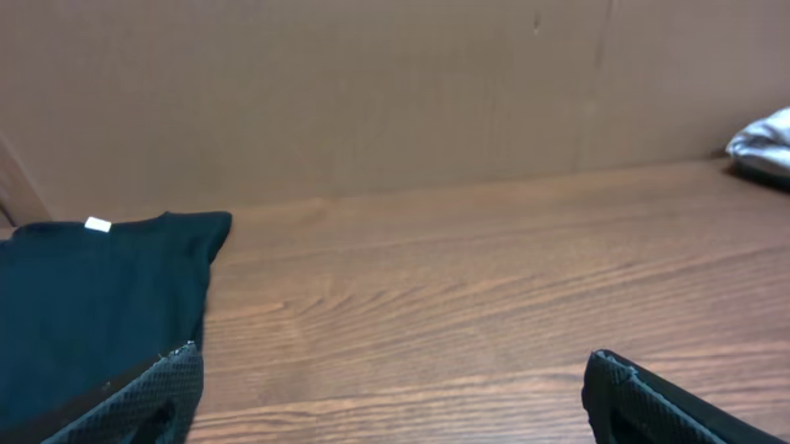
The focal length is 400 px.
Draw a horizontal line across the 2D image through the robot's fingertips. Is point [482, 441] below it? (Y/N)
Y.
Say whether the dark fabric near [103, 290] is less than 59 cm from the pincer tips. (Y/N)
Y.
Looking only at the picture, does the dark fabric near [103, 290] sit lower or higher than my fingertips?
Higher.
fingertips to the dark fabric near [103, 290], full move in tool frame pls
Left by 27.7 cm, down by 14.9 cm, forward by 23.6 cm.
